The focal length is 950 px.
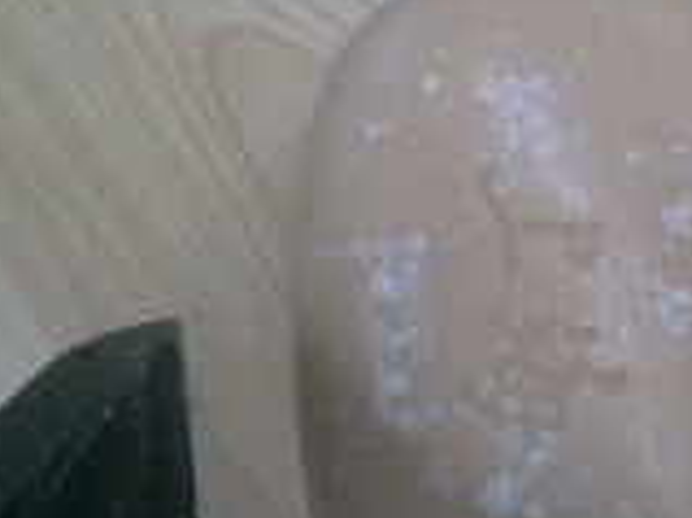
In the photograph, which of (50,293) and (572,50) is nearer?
(572,50)

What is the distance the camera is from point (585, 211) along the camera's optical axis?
98 millimetres

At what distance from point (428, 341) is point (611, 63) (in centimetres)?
3.7

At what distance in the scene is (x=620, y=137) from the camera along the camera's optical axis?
0.325 ft

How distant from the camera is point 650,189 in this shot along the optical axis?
9.7 centimetres

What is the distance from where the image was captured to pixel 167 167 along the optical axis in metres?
0.143

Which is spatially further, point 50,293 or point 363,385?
point 50,293

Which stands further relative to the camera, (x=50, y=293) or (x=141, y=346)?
(x=50, y=293)

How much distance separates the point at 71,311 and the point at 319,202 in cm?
4.9

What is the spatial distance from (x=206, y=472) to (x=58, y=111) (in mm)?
60

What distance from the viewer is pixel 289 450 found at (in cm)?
12.8

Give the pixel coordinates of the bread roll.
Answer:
[550,346]

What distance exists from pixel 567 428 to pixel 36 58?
103 mm

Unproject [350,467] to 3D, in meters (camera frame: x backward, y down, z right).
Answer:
(-0.101, 0.022, 0.001)

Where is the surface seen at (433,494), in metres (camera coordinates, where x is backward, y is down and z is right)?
(-0.095, 0.024, 0.009)

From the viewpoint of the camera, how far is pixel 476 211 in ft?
0.330

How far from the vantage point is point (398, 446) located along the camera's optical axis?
3.85 inches

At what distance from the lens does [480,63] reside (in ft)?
0.349
